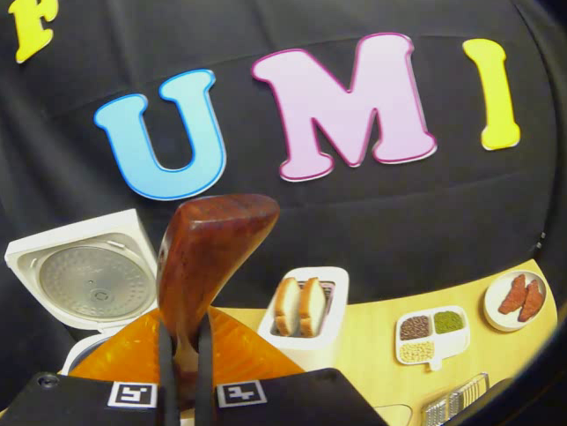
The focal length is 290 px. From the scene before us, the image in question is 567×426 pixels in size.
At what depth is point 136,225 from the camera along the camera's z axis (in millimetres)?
347

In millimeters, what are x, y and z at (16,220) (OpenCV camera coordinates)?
(-792, 56, 576)

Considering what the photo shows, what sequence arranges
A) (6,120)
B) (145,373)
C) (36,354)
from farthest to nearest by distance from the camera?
1. (36,354)
2. (6,120)
3. (145,373)

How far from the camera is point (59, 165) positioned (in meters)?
0.561

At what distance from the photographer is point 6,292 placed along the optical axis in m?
0.629

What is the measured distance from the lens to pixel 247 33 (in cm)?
49.3

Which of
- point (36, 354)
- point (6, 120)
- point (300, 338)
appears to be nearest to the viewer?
point (300, 338)

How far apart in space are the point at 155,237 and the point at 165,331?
658 mm

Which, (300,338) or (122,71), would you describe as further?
(122,71)

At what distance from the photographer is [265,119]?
58.3 cm

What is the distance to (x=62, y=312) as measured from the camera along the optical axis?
36.9 cm

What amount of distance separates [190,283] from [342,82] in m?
0.574

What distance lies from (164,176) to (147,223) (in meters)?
0.155

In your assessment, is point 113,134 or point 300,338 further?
point 113,134

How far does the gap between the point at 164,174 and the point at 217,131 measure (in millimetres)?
177

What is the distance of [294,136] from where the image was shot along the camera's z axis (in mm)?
591

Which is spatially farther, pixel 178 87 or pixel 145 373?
pixel 178 87

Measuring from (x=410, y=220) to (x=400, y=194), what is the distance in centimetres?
8.4

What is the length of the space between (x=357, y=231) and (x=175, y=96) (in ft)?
1.831

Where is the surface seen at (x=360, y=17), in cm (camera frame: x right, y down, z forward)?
(21.9, -44.7, 46.1)

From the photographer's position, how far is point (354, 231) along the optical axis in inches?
26.60

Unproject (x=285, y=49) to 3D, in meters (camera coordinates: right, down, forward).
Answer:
(0.034, -0.375, 0.505)

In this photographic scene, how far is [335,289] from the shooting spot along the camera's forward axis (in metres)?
0.497
